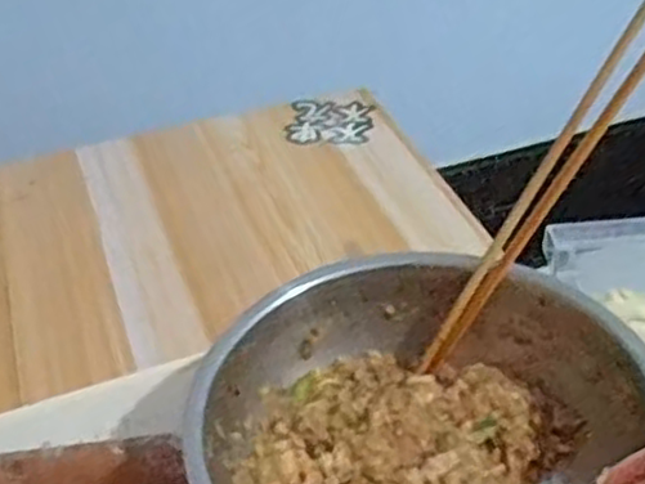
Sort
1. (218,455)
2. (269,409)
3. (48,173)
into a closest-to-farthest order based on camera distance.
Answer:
(218,455) < (269,409) < (48,173)

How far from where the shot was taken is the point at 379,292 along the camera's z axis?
509 millimetres

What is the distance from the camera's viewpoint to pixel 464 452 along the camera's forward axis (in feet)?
1.458

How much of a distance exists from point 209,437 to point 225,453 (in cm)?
2.3

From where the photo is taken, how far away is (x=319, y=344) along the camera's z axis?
19.88 inches

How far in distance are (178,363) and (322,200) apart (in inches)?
8.08

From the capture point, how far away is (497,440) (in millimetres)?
460

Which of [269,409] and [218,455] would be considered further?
[269,409]

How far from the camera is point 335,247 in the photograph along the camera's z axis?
64.5 centimetres

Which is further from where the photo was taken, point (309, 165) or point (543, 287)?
point (309, 165)

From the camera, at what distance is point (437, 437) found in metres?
0.454

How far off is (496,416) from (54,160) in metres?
0.455

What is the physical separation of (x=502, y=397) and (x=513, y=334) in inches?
1.63

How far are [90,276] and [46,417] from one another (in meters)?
0.135

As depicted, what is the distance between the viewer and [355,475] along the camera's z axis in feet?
1.462

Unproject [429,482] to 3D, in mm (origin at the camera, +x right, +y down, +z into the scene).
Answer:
(54, 122, 437)

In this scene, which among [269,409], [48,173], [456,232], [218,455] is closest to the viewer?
[218,455]

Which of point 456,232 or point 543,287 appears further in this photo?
point 456,232

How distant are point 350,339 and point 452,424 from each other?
0.081 m

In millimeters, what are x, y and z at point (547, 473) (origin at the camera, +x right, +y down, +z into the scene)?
(123, 126, 469)

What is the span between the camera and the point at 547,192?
1.580 feet

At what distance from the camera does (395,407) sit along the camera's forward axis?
469 millimetres

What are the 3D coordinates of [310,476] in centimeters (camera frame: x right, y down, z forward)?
(-0.6, 12.4, 45.0)
